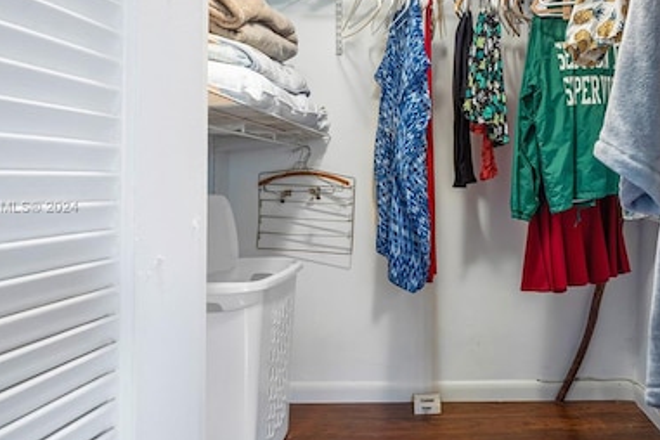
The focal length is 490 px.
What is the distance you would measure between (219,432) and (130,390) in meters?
1.02

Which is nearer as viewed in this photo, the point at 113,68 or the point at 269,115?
the point at 113,68

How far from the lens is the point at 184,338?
645 mm

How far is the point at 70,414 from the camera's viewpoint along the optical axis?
53 centimetres

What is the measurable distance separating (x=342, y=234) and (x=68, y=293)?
1.58 m

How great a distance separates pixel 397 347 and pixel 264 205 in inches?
32.2

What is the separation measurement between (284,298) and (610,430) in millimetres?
1247

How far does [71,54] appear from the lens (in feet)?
1.71

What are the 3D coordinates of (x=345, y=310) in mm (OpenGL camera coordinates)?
(81, -380, -2085)

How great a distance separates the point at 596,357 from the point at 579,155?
92cm

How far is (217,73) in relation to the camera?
121 cm

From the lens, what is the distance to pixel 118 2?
22.2 inches

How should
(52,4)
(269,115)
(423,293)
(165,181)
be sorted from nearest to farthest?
(52,4) → (165,181) → (269,115) → (423,293)

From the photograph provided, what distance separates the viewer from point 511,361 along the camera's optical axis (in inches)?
77.2

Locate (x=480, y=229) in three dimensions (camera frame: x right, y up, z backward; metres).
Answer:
(0.63, -0.04, -1.97)

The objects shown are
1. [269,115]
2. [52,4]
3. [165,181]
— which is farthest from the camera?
[269,115]

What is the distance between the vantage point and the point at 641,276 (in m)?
1.85

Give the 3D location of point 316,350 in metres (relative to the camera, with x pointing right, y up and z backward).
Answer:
(-0.04, -0.54, -2.10)

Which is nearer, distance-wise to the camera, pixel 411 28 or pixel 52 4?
pixel 52 4

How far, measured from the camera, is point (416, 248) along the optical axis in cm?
175

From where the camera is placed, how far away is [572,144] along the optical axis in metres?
1.55

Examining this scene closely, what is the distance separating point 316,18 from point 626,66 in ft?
5.15

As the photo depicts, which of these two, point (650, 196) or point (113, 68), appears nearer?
point (113, 68)
